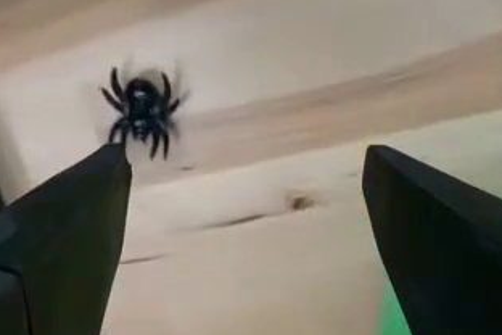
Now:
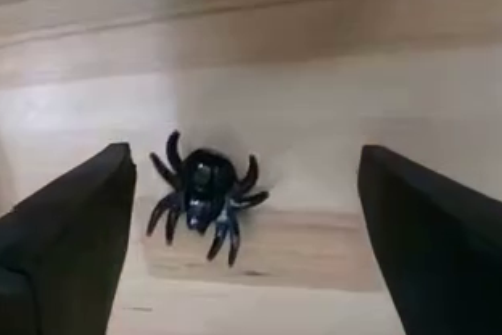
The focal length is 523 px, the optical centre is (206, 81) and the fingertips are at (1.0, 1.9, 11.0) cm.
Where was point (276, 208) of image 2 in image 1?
[192, 113]
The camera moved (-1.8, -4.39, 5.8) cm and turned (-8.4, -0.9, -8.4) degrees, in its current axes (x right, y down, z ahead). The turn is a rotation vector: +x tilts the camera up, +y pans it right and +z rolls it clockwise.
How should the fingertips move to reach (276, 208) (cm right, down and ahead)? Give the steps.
Same point in image 1: (192, 113)
Lens distortion: small
Without the rotation = (192, 113) rotated by (8.4, 0.9, 8.4) degrees = (201, 35)
Parallax in y = 35 − 208 = -173 px
Pixels from centre = 35 − 81 = -46 px
Depth = (focal length × move down − pixels from centre × move ahead) ÷ parallax = (523 × (-4.39) − (-46) × 5.8) ÷ (-173) = (-2295.97 − (-266.8)) ÷ (-173) = -2029.17 ÷ (-173) = 11.7 cm
Right of the camera = (x − centre x) × depth ÷ focal length = (276 − 206) × 11.7 ÷ 523 = 1.6 cm
Down from the camera = (y − centre y) × depth ÷ focal length = (208 − 81) × 11.7 ÷ 523 = 2.8 cm
Offset = (right, down, depth) − fingertips = (1.6, 2.8, 11.7) − (1.0, 1.9, 11.0) = (0.6, 0.9, 0.7) cm
Would the fingertips close on that exact spot? maybe
